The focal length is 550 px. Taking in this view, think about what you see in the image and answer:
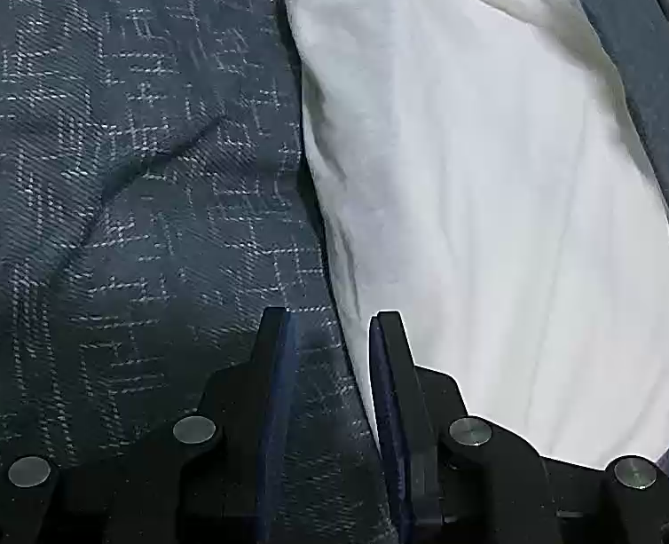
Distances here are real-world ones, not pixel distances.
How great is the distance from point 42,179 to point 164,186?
35 mm

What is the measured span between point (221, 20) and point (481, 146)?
102mm

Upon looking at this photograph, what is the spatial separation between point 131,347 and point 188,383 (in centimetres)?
1.7

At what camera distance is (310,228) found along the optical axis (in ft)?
0.576

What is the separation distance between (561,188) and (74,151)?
0.608ft

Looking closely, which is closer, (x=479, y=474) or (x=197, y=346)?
(x=479, y=474)

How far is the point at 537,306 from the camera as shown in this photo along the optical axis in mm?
195

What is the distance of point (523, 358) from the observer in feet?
0.609

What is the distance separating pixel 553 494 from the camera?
76 millimetres

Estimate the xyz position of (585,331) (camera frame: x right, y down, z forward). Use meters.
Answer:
(0.102, 0.027, 0.210)

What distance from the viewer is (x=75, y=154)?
0.132 meters

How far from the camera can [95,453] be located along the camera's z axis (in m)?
0.117

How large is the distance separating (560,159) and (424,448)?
177 mm

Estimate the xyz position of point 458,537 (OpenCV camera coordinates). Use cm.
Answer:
(1.8, 4.0, 7.4)

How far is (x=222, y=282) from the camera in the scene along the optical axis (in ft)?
0.497

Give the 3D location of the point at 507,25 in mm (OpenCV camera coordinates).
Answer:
(78, -106, 219)

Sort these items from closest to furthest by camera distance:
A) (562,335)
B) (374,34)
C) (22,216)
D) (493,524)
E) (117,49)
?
(493,524) → (22,216) → (117,49) → (374,34) → (562,335)

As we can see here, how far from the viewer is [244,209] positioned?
0.163m

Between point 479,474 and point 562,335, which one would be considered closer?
point 479,474

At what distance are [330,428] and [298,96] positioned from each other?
0.109m

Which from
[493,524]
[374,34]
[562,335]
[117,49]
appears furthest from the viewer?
[562,335]

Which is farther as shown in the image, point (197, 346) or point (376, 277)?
point (376, 277)

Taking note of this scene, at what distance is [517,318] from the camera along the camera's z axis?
0.615 ft
